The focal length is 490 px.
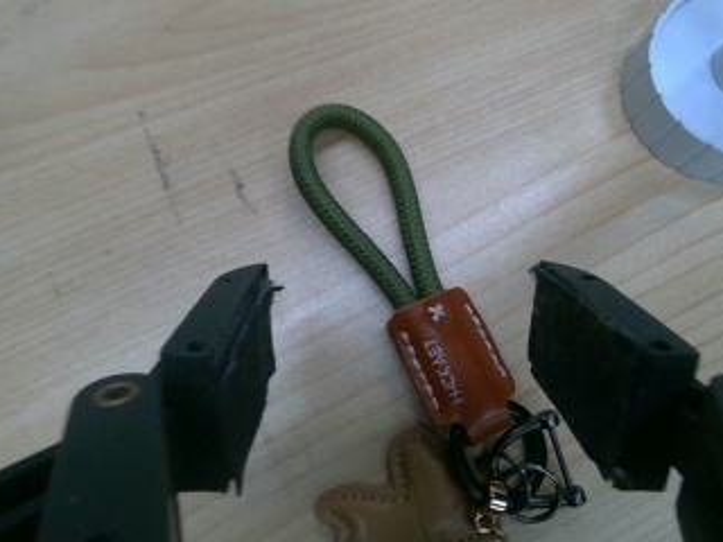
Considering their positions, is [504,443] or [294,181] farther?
[294,181]

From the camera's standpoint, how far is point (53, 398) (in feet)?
0.459

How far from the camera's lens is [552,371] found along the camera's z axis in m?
0.094

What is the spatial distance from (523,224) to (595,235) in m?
0.022

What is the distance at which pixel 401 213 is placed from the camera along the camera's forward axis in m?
0.146

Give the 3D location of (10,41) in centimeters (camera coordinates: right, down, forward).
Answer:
(-11.9, -7.8, 16.2)

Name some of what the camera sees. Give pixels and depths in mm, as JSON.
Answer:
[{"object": "keychain", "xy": [443, 362], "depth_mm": 129}]

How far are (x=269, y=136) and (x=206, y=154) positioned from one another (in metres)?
0.021

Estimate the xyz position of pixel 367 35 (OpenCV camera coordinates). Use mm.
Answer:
(2, -78, 162)

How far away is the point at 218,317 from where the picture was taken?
0.079 metres

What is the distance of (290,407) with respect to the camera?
0.139 meters

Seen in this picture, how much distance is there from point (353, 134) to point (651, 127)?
0.293 feet

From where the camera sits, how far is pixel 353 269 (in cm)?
14.6

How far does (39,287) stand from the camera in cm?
14.6

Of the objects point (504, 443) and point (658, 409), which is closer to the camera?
point (658, 409)

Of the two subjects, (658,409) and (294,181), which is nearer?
(658,409)

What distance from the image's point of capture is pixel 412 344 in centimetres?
13.2

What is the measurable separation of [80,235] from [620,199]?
16.6 centimetres
